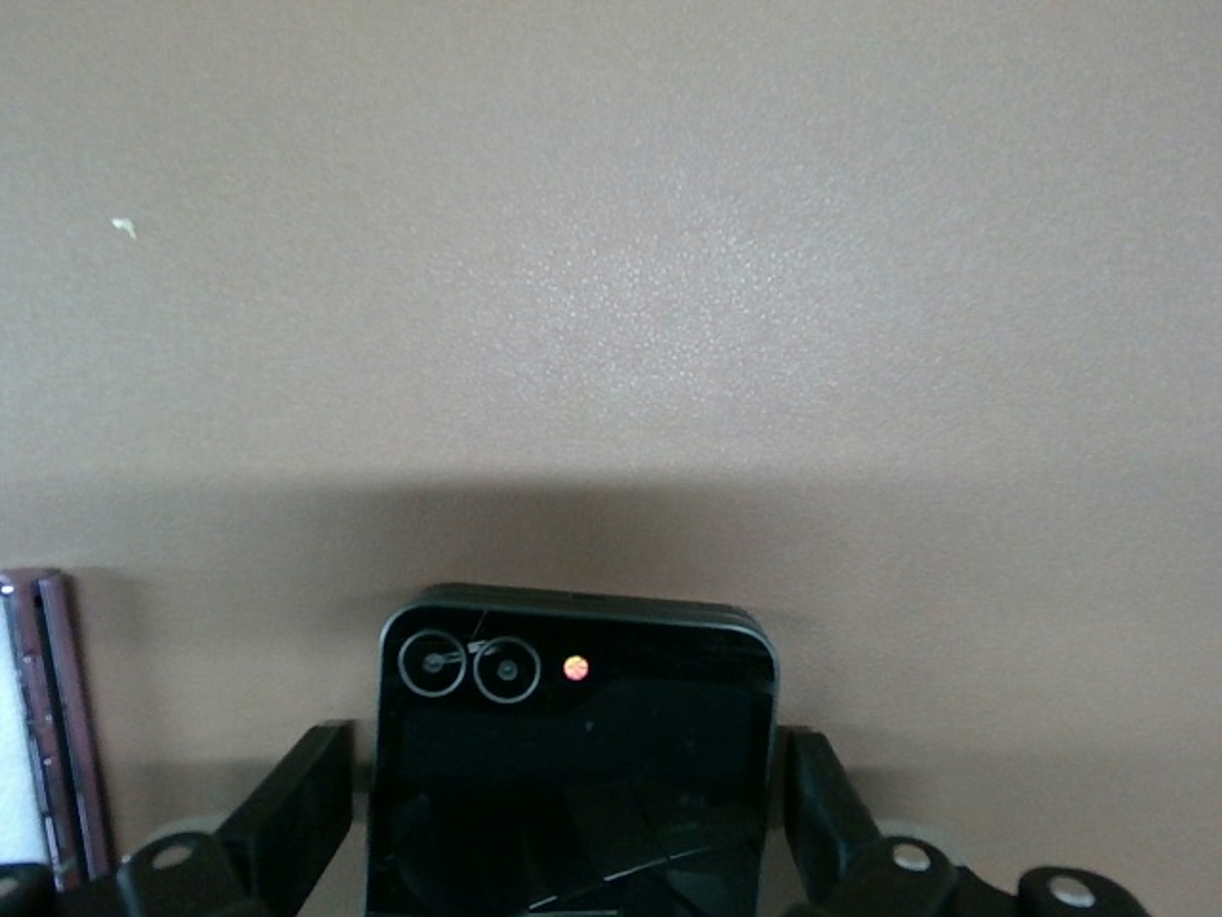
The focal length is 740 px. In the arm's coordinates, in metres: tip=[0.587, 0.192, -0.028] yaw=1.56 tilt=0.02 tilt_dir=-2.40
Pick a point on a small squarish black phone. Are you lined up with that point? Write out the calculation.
Small squarish black phone: pixel (583, 717)
Where the gripper would land: (570, 746)
Gap right in the image ≈ 0.005 m
Gap up in the image ≈ 0.020 m
Image right, in the arm's axes = (cos(yaw), sin(yaw)) = (cos(1.56), sin(1.56)) = (0.011, 1.000)
Image up, in the arm's axes = (-sin(yaw), cos(yaw)) = (-1.000, 0.011)
Move = gap right · image right + gap up · image up = 0.005 · (0.011, 1.000) + 0.020 · (-1.000, 0.011) = (-0.020, 0.005) m
Target = tip + move = (0.587, 0.192) + (-0.020, 0.005) = (0.567, 0.197) m
Distance to move = √((-0.020)² + 0.005²) = 0.021 m
Lined up (within 0.02 m)? 0.021 ≥ 0.02, so no
